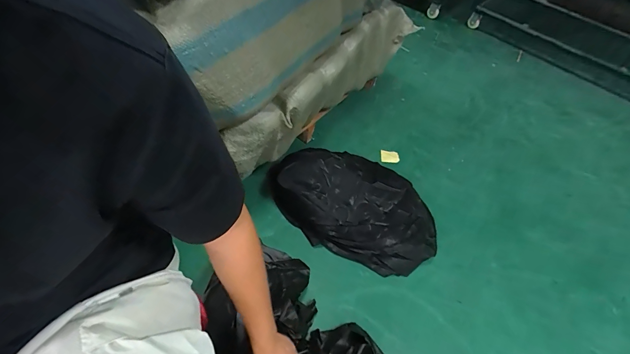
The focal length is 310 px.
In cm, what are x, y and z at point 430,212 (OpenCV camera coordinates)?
(37.5, 11.6, 100.4)

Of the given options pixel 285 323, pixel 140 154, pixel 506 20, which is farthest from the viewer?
pixel 506 20

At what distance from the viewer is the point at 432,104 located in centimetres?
144.4

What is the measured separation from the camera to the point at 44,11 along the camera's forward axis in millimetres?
147

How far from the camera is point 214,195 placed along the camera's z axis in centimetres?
30.7

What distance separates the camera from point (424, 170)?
1140 millimetres

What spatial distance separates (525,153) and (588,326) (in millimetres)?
666

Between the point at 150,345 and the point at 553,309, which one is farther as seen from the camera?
the point at 553,309

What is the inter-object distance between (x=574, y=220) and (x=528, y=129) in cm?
47.1

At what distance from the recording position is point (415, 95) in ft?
4.730

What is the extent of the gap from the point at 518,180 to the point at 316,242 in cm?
83.7

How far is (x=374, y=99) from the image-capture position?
1.410 meters

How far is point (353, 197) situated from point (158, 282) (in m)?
0.667

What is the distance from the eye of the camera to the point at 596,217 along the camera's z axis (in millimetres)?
1094

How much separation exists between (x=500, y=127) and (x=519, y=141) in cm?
10.4

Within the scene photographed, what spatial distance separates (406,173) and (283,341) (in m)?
0.769

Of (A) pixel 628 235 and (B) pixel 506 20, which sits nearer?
(A) pixel 628 235

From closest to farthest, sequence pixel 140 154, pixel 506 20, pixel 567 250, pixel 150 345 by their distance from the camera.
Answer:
pixel 140 154, pixel 150 345, pixel 567 250, pixel 506 20

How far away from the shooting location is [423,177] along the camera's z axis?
3.683 feet

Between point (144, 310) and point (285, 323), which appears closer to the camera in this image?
point (144, 310)

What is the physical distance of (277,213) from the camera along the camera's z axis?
1018 mm

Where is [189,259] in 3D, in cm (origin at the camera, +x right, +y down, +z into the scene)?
(-23.8, 15.6, 58.3)

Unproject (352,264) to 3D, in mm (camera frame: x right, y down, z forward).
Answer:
(114, 266, 937)
